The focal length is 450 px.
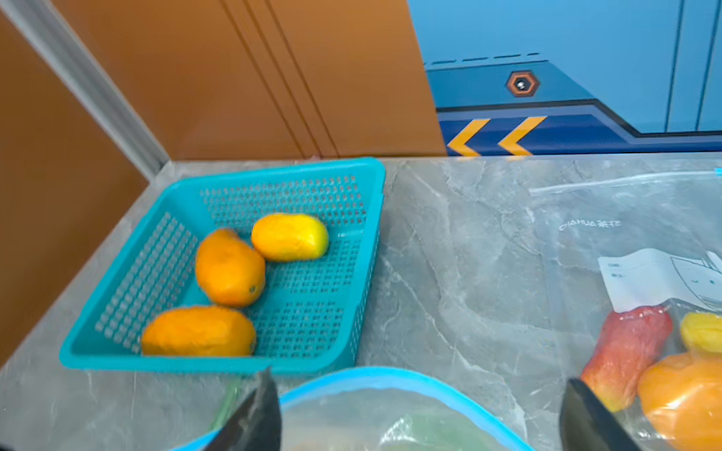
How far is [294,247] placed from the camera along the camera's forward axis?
2.128ft

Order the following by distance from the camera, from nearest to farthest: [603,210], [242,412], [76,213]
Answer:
[242,412]
[603,210]
[76,213]

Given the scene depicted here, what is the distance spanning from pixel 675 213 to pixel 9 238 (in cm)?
96.8

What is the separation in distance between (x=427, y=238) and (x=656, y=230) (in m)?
0.29

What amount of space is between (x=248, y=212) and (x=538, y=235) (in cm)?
42.1

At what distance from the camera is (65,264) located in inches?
34.63

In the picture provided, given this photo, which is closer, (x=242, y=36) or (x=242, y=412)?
(x=242, y=412)

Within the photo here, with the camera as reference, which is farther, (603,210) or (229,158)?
(229,158)

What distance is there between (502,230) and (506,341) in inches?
5.63

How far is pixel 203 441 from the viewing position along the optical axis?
203 millimetres

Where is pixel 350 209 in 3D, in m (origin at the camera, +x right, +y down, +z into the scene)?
(-0.011, -0.025, 0.656)

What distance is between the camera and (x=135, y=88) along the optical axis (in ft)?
2.81

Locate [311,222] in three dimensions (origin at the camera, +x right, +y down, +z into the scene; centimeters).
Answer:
(-6.5, -0.9, 64.8)

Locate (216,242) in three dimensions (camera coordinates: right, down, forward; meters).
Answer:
(-0.195, 0.016, 0.675)

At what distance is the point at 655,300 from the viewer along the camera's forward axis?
0.43 m

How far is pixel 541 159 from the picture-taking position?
2.110ft

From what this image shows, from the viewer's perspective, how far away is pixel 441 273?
59.1 centimetres

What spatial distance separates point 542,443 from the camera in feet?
1.46

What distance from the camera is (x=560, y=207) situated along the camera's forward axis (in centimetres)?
58.3

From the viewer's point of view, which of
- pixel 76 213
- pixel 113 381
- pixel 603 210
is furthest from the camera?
pixel 76 213

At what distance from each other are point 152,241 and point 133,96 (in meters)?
0.33

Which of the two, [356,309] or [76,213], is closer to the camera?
[356,309]

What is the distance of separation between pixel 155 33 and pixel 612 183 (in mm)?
724
